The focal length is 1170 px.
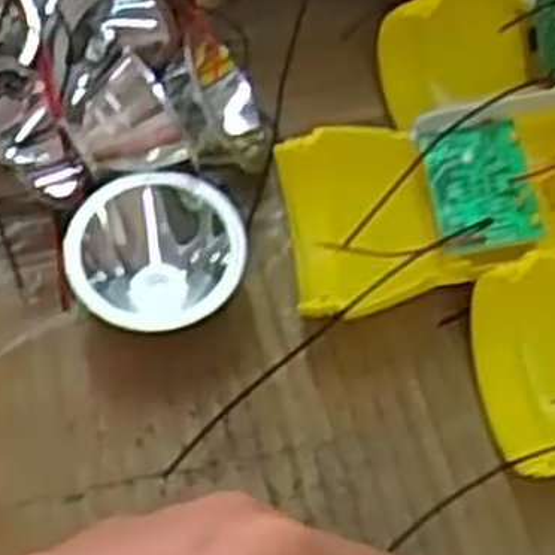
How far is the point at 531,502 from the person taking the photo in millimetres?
281

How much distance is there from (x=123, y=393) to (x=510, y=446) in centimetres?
9.7

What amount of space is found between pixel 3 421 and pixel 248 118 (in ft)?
0.342

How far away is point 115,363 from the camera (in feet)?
1.012

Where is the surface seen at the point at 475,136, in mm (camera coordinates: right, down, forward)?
(50, -36, 295)

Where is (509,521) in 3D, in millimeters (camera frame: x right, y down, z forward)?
(54, 56, 280)

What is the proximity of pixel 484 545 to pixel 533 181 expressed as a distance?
8.6 centimetres

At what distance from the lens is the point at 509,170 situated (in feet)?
0.951

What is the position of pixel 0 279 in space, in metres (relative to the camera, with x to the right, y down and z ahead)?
(-0.075, 0.000, 0.318)

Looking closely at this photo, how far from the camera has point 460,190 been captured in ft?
0.949

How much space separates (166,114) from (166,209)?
0.025 metres

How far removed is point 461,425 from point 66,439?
0.097m

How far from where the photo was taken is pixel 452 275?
0.288 metres

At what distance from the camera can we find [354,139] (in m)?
0.303

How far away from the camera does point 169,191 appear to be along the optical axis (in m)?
0.302

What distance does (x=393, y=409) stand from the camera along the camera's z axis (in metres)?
0.297

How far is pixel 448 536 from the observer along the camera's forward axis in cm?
27.8

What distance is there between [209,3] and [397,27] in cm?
5.5
